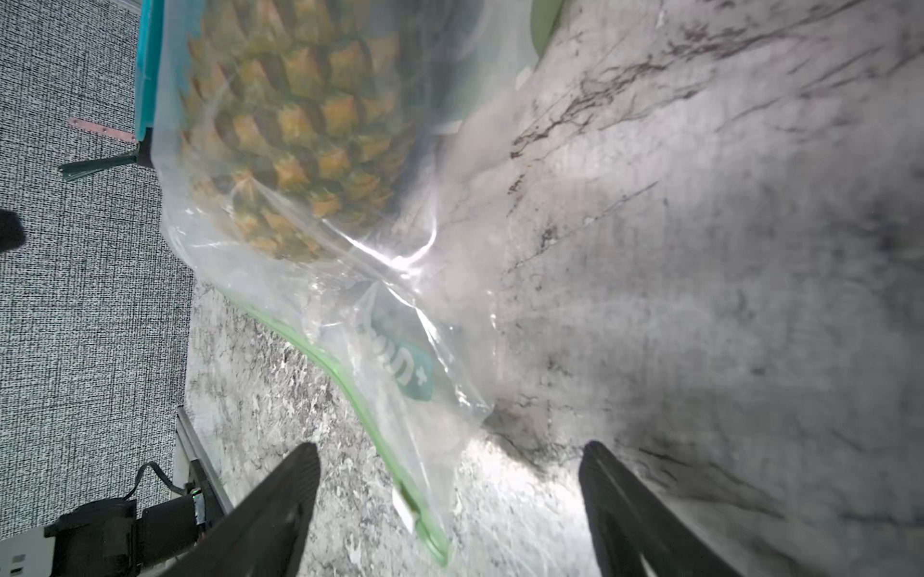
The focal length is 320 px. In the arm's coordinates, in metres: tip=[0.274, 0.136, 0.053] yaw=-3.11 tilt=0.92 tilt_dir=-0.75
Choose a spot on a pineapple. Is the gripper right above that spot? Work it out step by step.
Pineapple: at (300, 93)
Going straight down, the gripper lands at: (529, 429)
Error right in the picture ~ -0.052 m
Error up in the picture ~ 0.121 m
Picture right, in the arm's axes = (cos(yaw), sin(yaw)) = (cos(-3.11), sin(-3.11)) = (-1.000, -0.032)
Picture up, in the arm's axes = (-sin(yaw), cos(yaw)) = (0.032, -1.000)
Move = error right * picture right + error up * picture up = -0.052 * (-1.000, -0.032) + 0.121 * (0.032, -1.000) = (0.056, -0.119) m
Target = tip + move = (0.274, 0.136) + (0.056, -0.119) = (0.330, 0.017) m
Length of the move = sqrt(0.056**2 + (-0.119)**2) = 0.132 m
Lined up (within 0.02 m)? 0.132 >= 0.02, so no
